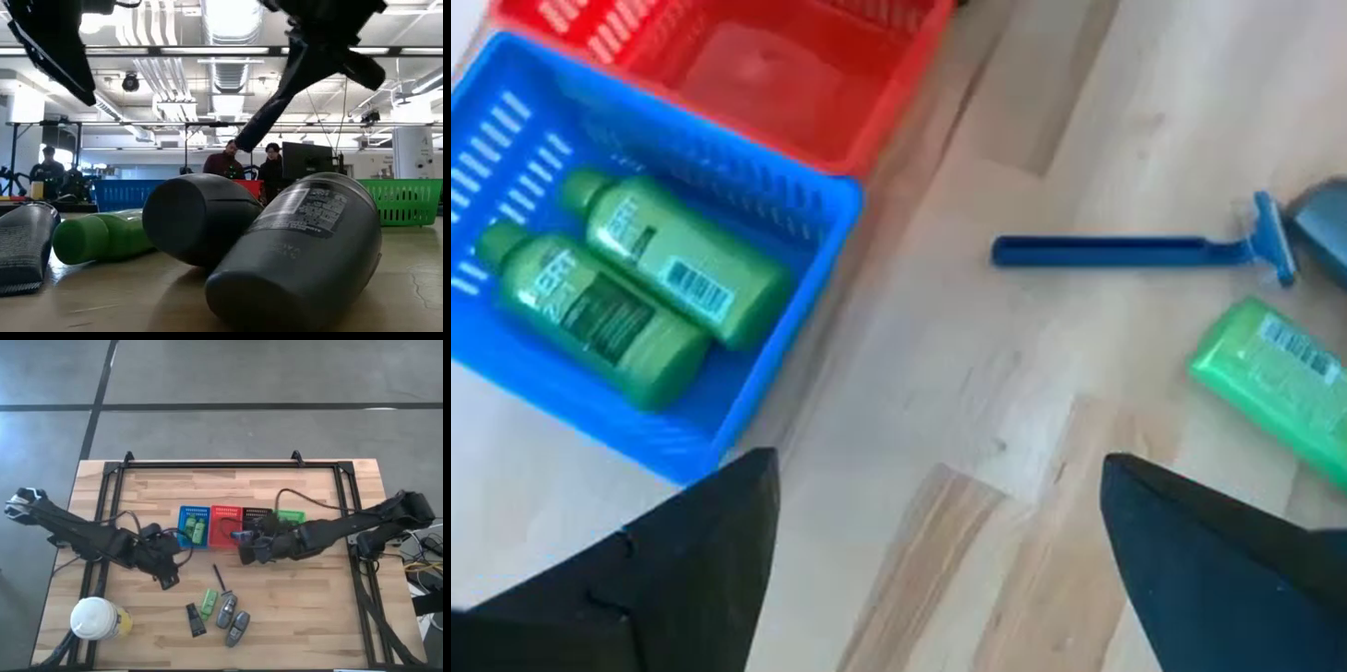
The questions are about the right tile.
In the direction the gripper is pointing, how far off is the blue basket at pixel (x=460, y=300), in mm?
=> 150
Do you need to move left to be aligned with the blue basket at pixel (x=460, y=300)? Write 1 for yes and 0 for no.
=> 1
